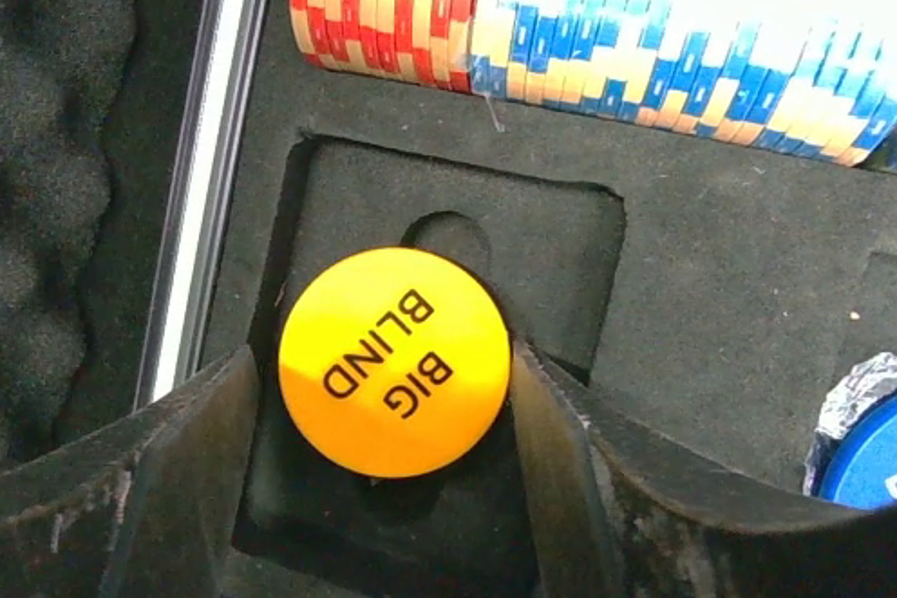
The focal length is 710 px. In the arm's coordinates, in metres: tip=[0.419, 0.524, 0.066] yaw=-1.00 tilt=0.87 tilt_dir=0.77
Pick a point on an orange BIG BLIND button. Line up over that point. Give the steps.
Orange BIG BLIND button: pixel (395, 355)
Going straight down, the gripper lands at: (381, 368)
Gap right in the image ≈ 0.006 m
Gap up in the image ≈ 0.004 m
Image right, in the arm's axes = (cos(yaw), sin(yaw)) = (cos(-1.00), sin(-1.00)) = (0.540, -0.841)
Image up, in the arm's axes = (-sin(yaw), cos(yaw)) = (0.841, 0.540)
Move = gap right × image right + gap up × image up = 0.006 × (0.540, -0.841) + 0.004 × (0.841, 0.540) = (0.007, -0.003) m
New position = tip + move = (0.419, 0.524) + (0.007, -0.003) = (0.426, 0.521) m
Distance to move = √(0.007² + (-0.003)²) = 0.008 m
Lined up before the move (within 0.02 m)? 0.008 < 0.02, so yes
